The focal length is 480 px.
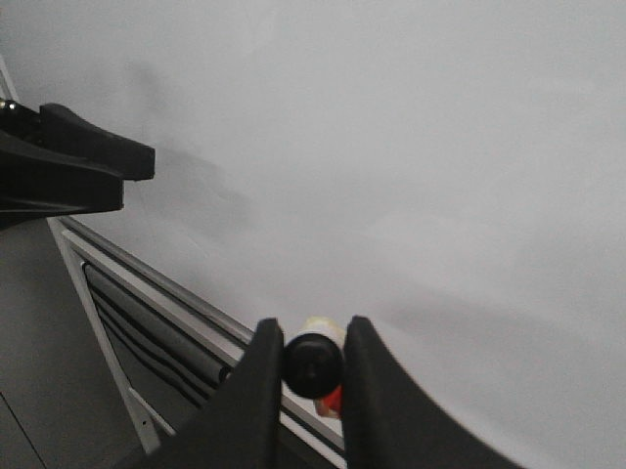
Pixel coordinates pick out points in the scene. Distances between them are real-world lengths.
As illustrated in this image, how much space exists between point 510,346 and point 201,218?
271 millimetres

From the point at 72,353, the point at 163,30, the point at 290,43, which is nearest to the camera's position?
the point at 290,43

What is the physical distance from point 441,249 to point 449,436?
0.629ft

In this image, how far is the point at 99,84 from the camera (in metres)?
0.443

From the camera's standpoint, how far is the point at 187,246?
0.464m

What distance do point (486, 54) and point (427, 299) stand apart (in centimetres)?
13.7

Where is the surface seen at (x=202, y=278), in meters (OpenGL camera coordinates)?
(-0.112, -0.054, -0.472)

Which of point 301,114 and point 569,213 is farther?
point 301,114

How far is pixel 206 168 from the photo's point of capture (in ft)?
1.238

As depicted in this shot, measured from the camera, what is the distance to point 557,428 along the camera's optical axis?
24.9cm

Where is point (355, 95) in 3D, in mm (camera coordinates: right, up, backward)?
(20, 67, -249)

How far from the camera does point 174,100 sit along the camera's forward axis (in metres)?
0.367

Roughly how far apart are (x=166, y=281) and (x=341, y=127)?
1.155 ft

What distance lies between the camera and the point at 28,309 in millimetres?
876

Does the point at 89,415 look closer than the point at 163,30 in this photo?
No

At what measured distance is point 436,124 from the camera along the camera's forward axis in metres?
0.224

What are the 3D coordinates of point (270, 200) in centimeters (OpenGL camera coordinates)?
(-3.3, 1.7, -33.8)

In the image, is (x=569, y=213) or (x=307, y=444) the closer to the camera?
(x=569, y=213)

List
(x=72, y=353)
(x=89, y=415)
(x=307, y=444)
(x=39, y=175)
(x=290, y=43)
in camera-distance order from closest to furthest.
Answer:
(x=39, y=175) → (x=290, y=43) → (x=307, y=444) → (x=72, y=353) → (x=89, y=415)

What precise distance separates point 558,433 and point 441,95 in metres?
0.183

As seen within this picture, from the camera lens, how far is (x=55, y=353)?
93.5 centimetres

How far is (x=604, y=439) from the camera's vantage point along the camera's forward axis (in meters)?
0.232

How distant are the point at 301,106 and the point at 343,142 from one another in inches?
1.36
